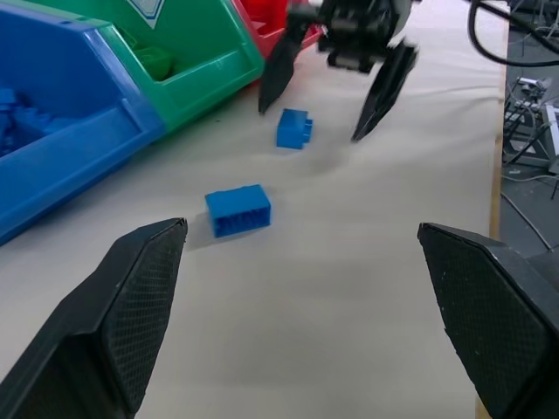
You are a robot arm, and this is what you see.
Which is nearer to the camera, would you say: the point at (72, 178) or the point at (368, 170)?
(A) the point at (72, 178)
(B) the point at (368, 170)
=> A
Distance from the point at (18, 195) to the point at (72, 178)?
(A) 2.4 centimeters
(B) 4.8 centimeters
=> A
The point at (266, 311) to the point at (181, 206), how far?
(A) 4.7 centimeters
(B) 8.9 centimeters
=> B
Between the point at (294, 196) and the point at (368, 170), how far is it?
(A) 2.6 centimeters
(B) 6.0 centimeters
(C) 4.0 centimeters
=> B
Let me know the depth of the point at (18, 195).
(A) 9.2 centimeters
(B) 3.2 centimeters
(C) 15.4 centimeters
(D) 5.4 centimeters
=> C
